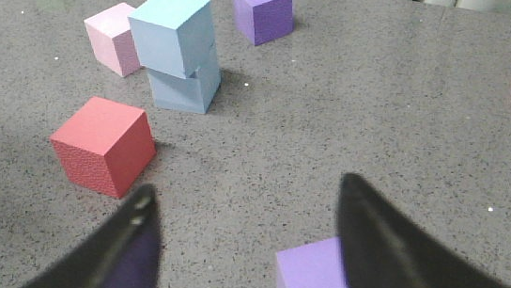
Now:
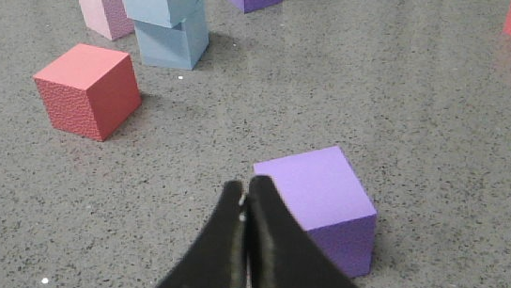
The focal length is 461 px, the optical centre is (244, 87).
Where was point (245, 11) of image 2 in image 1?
[256, 44]
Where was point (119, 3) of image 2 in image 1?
[130, 41]
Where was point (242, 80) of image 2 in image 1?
[256, 127]
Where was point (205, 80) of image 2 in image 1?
[218, 126]
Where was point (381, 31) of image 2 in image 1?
[394, 70]
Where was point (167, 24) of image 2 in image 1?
[182, 75]
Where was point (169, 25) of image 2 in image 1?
[184, 76]
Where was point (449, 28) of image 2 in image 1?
[462, 68]
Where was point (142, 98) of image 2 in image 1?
[156, 147]
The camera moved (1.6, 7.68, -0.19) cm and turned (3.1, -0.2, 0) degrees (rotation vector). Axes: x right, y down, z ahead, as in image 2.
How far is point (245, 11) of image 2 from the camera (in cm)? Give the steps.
In image 1: (256, 44)
Lens distortion: small
Corrected for the turn = (256, 44) rotated by (-3.1, 0.2, 0) degrees = (258, 69)
Shift in y = 69 - 11 = 58 px
Pixels from centre = 69 - 87 = -18 px
Depth = (focal length × move down - pixels from centre × move ahead) / shift = (461 × 7.68 - (-18) × (-0.19)) / 58 = (3540.48 - 3.42) / 58 = 3537.06 / 58 = 61.0 cm
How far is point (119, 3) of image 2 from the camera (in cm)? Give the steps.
In image 1: (130, 41)
Lens distortion: small
Corrected for the turn = (130, 41) rotated by (-3.1, 0.2, 0) degrees = (132, 66)
Shift in y = 66 - 3 = 63 px
Pixels from centre = 66 - 87 = -21 px
Depth = (focal length × move down - pixels from centre × move ahead) / shift = (461 × 7.68 - (-21) × (-0.19)) / 63 = (3540.48 - 3.99) / 63 = 3536.49 / 63 = 56.1 cm
